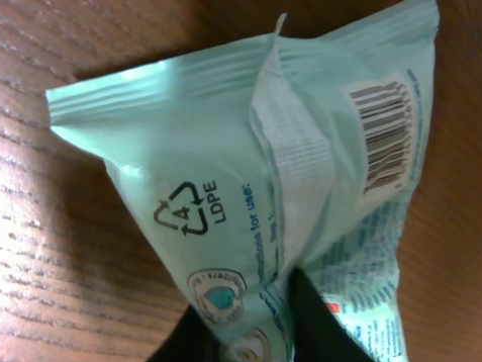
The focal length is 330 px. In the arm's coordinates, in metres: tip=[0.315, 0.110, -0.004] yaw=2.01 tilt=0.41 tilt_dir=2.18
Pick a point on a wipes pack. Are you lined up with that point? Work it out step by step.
Wipes pack: pixel (256, 136)
Spot straight below the gripper: (234, 280)
Error right in the image ≈ 0.001 m
Error up in the image ≈ 0.049 m
Image right, in the arm's axes = (cos(yaw), sin(yaw)) = (cos(2.01), sin(2.01)) = (-0.425, 0.905)
Image up, in the arm's axes = (-sin(yaw), cos(yaw)) = (-0.905, -0.425)
Move = error right × image right + error up × image up = 0.001 × (-0.425, 0.905) + 0.049 × (-0.905, -0.425) = (-0.045, -0.020) m
New position = tip + move = (0.315, 0.110) + (-0.045, -0.020) = (0.270, 0.090) m
Length of the move = √((-0.045)² + (-0.020)²) = 0.049 m
Lined up (within 0.02 m)? 0.049 ≥ 0.02, so no
